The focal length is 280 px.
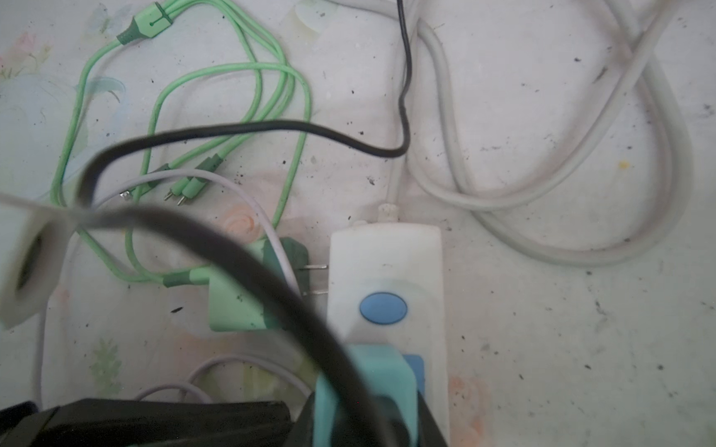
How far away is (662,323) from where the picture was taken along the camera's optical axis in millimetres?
114

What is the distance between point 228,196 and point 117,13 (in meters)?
0.21

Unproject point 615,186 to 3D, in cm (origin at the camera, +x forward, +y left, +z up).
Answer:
(13.5, -12.6, 1.7)

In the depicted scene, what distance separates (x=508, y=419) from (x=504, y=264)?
0.07 meters

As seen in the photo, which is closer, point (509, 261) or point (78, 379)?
point (509, 261)

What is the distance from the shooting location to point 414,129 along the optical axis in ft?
0.55

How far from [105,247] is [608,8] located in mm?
338

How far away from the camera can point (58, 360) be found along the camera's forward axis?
17.7 centimetres

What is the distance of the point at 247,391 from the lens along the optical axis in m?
0.15

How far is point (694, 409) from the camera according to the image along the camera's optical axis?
4.06 inches

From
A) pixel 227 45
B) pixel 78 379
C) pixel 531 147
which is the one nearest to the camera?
pixel 531 147

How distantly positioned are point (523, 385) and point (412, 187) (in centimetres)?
10.5

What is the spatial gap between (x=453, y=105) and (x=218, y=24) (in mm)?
190

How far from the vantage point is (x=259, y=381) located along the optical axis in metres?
0.15

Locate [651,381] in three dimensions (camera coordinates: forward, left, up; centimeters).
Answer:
(10.9, -12.3, -6.2)

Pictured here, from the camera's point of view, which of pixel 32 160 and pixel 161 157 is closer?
pixel 161 157

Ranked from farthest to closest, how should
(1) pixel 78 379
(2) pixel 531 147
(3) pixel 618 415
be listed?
(1) pixel 78 379, (2) pixel 531 147, (3) pixel 618 415

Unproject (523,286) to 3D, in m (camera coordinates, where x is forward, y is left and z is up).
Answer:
(0.131, -0.080, -0.029)

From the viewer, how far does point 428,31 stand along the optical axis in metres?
0.18

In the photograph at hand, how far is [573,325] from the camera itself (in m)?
0.12

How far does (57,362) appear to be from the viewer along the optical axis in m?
0.18

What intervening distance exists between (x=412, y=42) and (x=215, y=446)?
0.711ft

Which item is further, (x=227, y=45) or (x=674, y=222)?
(x=227, y=45)
